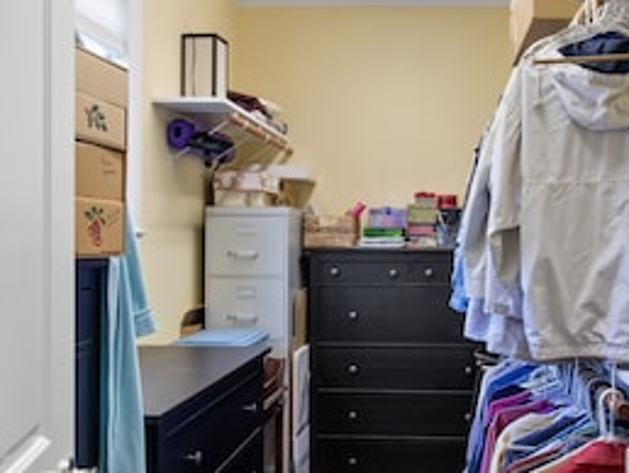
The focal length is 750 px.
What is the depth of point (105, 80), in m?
1.476
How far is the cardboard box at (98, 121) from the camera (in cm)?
146.3
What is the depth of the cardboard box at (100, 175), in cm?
147.0
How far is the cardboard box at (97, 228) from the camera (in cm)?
146.6
